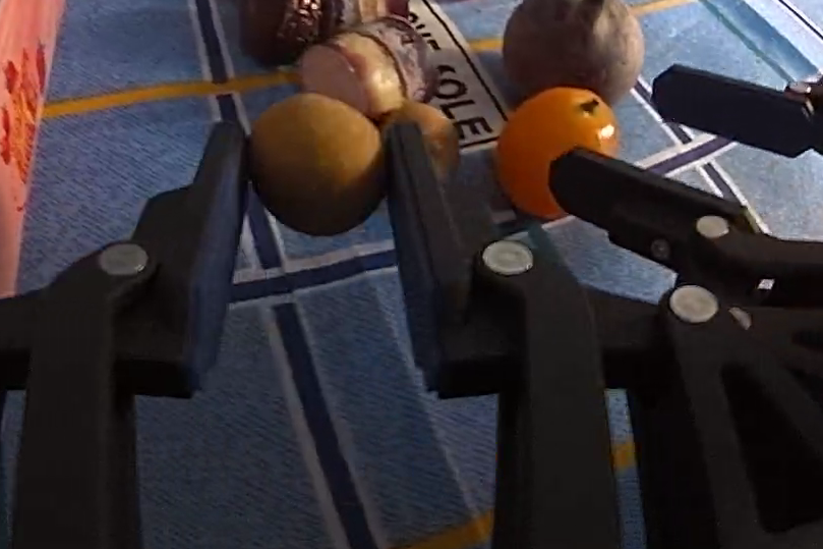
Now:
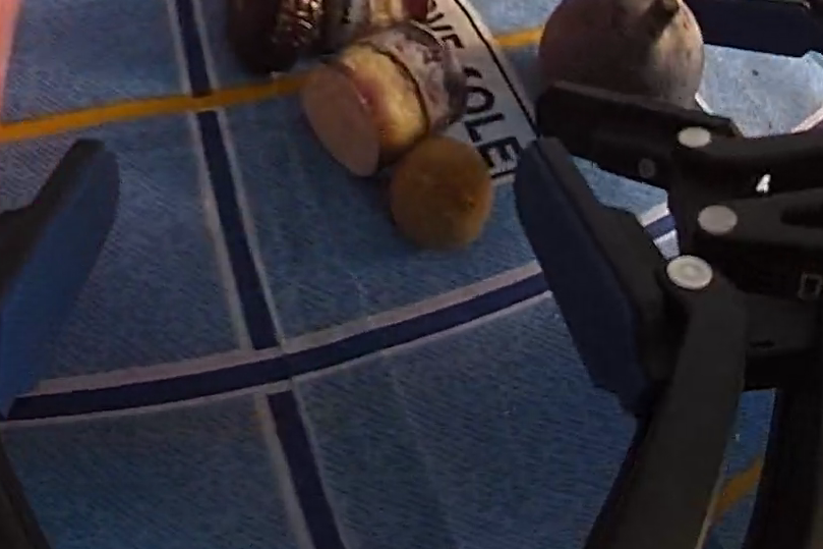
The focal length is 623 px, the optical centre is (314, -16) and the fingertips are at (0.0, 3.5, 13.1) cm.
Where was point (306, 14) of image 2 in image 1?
[307, 13]
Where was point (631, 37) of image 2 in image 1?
[572, 24]
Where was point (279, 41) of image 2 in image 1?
[285, 35]
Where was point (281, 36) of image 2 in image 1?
[286, 31]
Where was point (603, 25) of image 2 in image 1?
[550, 18]
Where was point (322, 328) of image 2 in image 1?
[319, 253]
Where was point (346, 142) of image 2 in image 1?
[338, 105]
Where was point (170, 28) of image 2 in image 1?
[193, 32]
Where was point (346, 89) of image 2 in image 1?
[338, 62]
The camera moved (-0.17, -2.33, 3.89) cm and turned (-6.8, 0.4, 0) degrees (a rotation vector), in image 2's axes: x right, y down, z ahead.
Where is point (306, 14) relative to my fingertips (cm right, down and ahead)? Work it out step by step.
Match in image 1: (307, 13)
Lens distortion: small
With the camera's turn undone = (307, 13) rotated by (6.8, -0.4, 0) degrees = (303, -61)
Disparity in y = -61 - 14 = -75 px
Pixels from centre = -61 - (-16) = -45 px
Depth = (focal length * move down - pixels from centre * move ahead) / disparity = (623 * (-2.33) - (-45) * 3.89) / (-75) = (-1451.59 - (-175.05)) / (-75) = -1276.54 / (-75) = 17.0 cm
Right of the camera = (x - centre x) * depth / focal length = (306 - 314) * 17.0 / 623 = -0.2 cm
Down from the camera = (y - centre y) * depth / focal length = (14 - (-16)) * 17.0 / 623 = 0.8 cm
Offset = (right, down, depth) - fingertips = (-0.2, 0.8, 17.0) - (0.0, 3.5, 13.1) = (-0.2, -2.7, 3.9) cm
Between the fingers? no
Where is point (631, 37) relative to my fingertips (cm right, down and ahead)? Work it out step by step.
Match in image 1: (572, 24)
Lens distortion: noticeable, but triangulation still works here
With the camera's turn undone = (572, 24) rotated by (6.8, -0.4, 0) degrees = (567, -50)
Disparity in y = -50 - 37 = -87 px
Pixels from centre = -50 - (-16) = -34 px
Depth = (focal length * move down - pixels from centre * move ahead) / disparity = (623 * (-2.33) - (-34) * 3.89) / (-87) = (-1451.59 - (-132.26)) / (-87) = -1319.33 / (-87) = 15.2 cm
Right of the camera: about 8.5 cm
Down from the camera: about 1.4 cm
Offset = (right, down, depth) - fingertips = (8.5, 1.4, 15.2) - (0.0, 3.5, 13.1) = (8.5, -2.1, 2.1) cm
Between the fingers? no
